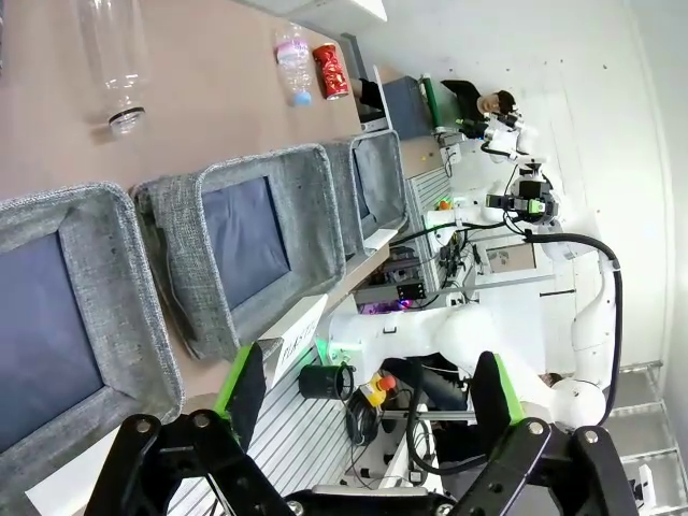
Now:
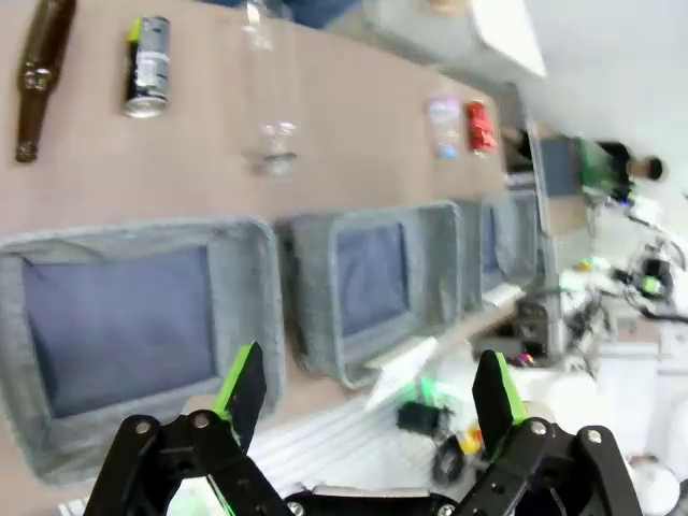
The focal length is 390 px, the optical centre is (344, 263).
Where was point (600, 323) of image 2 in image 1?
[470, 257]
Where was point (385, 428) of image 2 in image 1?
[290, 398]
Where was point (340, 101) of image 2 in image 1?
[187, 52]
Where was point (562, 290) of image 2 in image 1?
[429, 230]
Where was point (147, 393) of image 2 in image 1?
[33, 429]
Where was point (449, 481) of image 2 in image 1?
[365, 438]
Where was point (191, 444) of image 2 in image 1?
on the gripper
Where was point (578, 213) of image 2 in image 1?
[432, 154]
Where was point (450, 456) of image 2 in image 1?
[359, 411]
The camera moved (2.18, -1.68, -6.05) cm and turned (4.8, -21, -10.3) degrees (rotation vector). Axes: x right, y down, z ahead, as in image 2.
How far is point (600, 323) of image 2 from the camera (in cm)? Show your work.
Match in image 1: (470, 257)
Lens distortion: too large to triangulate
Estimated depth ≈ 211.8 cm
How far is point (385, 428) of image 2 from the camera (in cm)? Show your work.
Match in image 1: (290, 398)
Lens distortion: too large to triangulate
Estimated depth ≈ 84.3 cm
